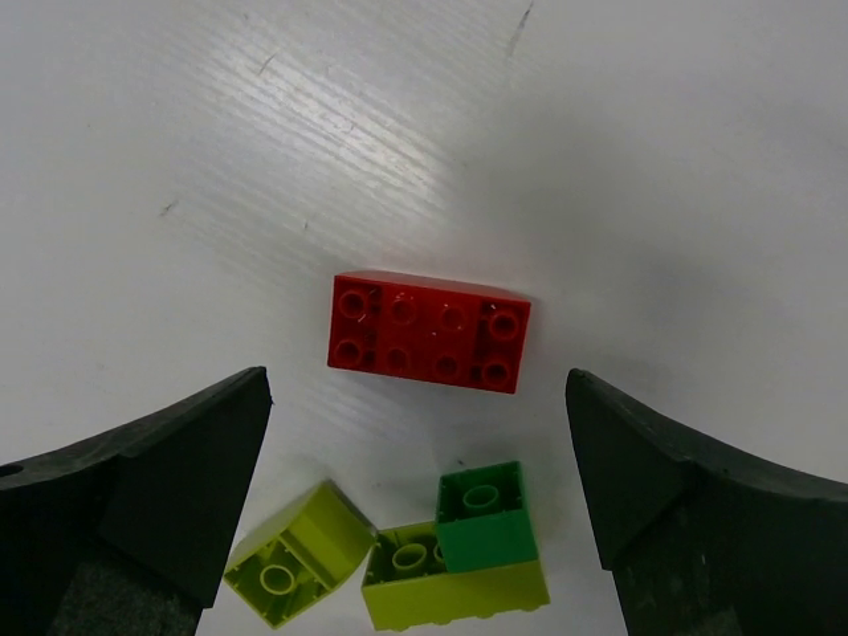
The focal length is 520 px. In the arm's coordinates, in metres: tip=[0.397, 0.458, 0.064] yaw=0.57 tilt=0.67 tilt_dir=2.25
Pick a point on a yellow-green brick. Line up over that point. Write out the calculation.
Yellow-green brick: pixel (451, 583)
Going straight down, the gripper lands at: (423, 360)
Gap right in the picture ≈ 0.010 m
Gap up in the picture ≈ -0.077 m
Picture right, in the arm's axes = (cos(yaw), sin(yaw)) = (cos(0.57), sin(0.57)) = (0.842, 0.540)
Picture up, in the arm's axes = (-sin(yaw), cos(yaw)) = (-0.540, 0.842)
Move = gap right × picture right + gap up × picture up = 0.010 × (0.842, 0.540) + (-0.077) × (-0.540, 0.842) = (0.050, -0.059) m
Target = tip + move = (0.397, 0.458) + (0.050, -0.059) = (0.447, 0.399) m
Distance to move = √(0.050² + (-0.059)²) = 0.077 m
Lined up before the move (within 0.02 m)? 0.077 ≥ 0.02, so no
